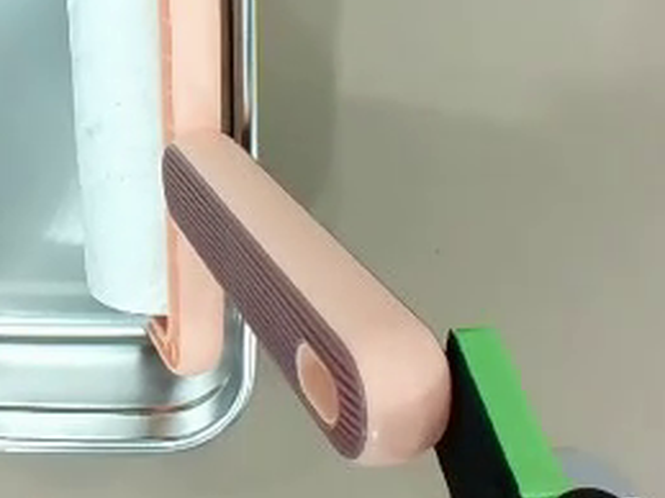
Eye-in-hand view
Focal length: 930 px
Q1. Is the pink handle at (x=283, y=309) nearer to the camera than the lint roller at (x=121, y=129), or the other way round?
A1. Of the lint roller at (x=121, y=129) and the pink handle at (x=283, y=309), the lower depth value goes to the pink handle.

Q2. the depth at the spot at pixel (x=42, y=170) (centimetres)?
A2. The spot at pixel (x=42, y=170) has a depth from the camera of 28.9 centimetres.

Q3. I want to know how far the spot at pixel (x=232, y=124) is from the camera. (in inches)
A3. The z-distance from the camera to the spot at pixel (x=232, y=124) is 9.3 inches.

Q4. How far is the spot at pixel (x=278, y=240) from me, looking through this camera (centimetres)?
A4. In camera coordinates, the spot at pixel (x=278, y=240) has a depth of 18.3 centimetres.

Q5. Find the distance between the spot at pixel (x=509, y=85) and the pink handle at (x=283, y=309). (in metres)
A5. The spot at pixel (x=509, y=85) and the pink handle at (x=283, y=309) sit about 0.150 metres from each other.

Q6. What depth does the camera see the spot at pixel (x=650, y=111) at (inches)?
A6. Measured from the camera, the spot at pixel (x=650, y=111) is 11.9 inches away.

